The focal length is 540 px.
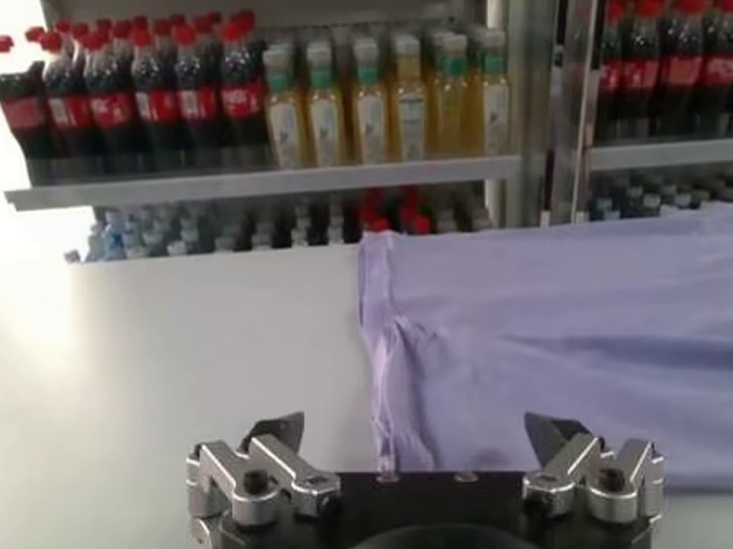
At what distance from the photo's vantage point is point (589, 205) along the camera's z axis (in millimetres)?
1132

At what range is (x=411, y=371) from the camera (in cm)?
28.9

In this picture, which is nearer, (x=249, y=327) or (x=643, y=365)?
(x=643, y=365)

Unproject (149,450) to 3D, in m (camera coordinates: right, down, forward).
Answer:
(-0.101, 0.082, 0.251)

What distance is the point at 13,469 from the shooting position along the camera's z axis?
0.245 meters

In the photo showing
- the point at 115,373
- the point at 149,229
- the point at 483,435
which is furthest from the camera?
the point at 149,229

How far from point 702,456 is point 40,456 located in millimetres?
298

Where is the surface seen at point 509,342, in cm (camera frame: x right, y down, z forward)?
(8.3, 3.9, 30.9)

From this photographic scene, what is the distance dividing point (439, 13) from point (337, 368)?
1072 mm

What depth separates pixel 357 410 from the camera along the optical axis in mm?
266

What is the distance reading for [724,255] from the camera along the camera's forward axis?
0.386m

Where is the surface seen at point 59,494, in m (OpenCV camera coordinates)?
(-0.132, 0.094, 0.231)

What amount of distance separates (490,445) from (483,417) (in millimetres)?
18

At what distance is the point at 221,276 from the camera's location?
40.8 centimetres

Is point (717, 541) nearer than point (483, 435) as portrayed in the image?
Yes

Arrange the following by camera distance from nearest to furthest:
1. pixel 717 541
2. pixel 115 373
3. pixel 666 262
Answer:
pixel 717 541 < pixel 115 373 < pixel 666 262

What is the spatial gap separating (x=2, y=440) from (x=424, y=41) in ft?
2.876

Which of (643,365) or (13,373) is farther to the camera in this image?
(13,373)

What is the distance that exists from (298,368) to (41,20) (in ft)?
3.950

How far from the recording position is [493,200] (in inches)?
45.39

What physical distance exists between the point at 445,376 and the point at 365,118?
2.321ft

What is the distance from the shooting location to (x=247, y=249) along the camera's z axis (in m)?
1.078

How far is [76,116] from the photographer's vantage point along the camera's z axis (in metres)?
0.895
